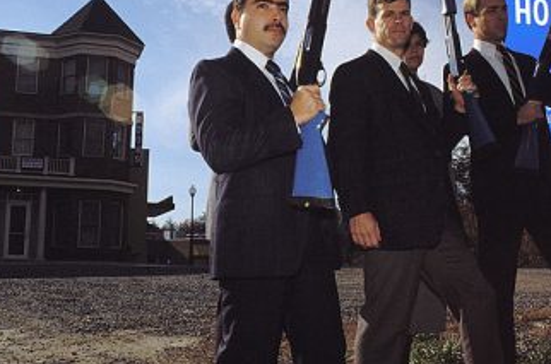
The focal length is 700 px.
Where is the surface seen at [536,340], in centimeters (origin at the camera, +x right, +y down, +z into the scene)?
(202, 123, 551)

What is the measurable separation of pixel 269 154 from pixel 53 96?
28.2m

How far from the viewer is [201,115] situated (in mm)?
2580

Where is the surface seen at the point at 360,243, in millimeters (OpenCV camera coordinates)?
(354, 257, 2954)

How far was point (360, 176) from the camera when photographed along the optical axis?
3016 millimetres

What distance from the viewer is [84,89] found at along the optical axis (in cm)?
2836

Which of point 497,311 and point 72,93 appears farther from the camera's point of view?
point 72,93

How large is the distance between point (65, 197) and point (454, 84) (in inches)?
1020

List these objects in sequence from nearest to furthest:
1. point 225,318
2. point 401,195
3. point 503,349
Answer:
point 225,318
point 401,195
point 503,349

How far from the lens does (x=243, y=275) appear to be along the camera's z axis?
246 cm

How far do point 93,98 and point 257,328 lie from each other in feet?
89.5

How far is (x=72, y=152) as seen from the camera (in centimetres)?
2834

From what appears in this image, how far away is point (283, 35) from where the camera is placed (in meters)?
2.77

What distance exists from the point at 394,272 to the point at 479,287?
1.86 feet

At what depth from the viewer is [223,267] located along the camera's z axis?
2476mm

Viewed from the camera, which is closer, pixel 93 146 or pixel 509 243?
pixel 509 243

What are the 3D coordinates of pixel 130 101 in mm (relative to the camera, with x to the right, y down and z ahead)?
(-6131, -3413, 29400)

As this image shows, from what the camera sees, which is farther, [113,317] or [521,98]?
[113,317]

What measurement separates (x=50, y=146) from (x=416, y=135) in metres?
27.4

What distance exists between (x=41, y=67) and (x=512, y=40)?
27070mm

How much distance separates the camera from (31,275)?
1513 centimetres

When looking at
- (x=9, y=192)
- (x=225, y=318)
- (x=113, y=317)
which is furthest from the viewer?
(x=9, y=192)

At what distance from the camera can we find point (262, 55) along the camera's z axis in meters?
2.75
